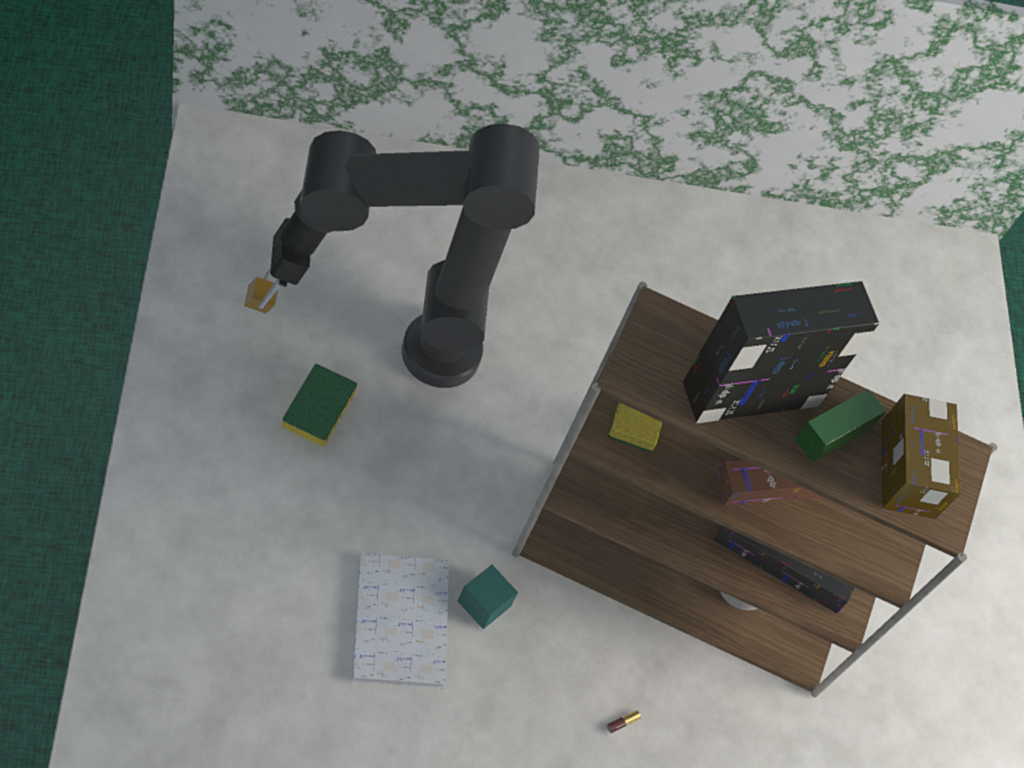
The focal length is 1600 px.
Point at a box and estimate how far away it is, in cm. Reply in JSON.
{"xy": [779, 350], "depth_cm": 184.1}
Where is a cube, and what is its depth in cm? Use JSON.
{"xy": [487, 596], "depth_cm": 229.0}
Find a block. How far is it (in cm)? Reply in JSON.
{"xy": [259, 294], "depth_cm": 241.0}
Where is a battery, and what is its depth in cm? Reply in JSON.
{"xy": [624, 721], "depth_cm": 228.2}
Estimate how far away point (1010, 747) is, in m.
2.396
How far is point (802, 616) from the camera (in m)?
2.238
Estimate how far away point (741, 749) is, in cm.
231.1
